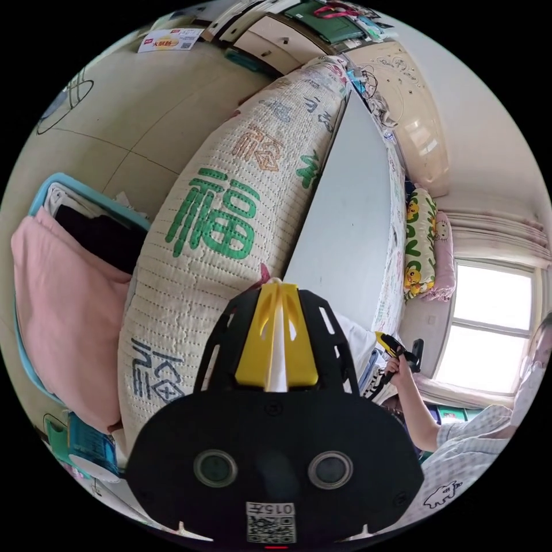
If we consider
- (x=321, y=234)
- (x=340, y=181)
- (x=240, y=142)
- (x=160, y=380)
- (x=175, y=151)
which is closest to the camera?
(x=160, y=380)

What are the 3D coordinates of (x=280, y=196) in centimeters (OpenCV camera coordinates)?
(0.5, -16.0, 27.9)

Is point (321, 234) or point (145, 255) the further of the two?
point (321, 234)

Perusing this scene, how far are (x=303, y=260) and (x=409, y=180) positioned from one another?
253.2cm

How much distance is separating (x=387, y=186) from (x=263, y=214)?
0.996 m

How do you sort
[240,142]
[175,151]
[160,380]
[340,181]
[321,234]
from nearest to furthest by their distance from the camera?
[160,380] → [240,142] → [321,234] → [340,181] → [175,151]

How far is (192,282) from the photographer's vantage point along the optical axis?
0.637 ft

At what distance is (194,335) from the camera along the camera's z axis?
0.648 ft

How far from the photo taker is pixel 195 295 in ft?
0.648

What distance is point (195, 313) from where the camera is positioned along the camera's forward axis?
7.81 inches

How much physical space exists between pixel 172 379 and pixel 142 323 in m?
0.090

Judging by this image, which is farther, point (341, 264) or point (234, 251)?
point (341, 264)

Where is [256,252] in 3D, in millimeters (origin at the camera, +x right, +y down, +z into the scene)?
(-33, -47, 249)

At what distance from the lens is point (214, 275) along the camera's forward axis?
0.211m

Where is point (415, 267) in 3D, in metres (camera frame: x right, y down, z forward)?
(1.448, -0.160, 1.342)

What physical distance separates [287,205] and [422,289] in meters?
2.055

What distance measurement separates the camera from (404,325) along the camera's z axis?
1913 mm

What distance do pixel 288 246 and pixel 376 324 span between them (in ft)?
2.591

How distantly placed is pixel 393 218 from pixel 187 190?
4.050ft

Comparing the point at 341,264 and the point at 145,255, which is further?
the point at 341,264

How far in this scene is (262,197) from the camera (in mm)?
252

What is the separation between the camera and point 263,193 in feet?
0.830

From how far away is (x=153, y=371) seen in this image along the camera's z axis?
167 millimetres
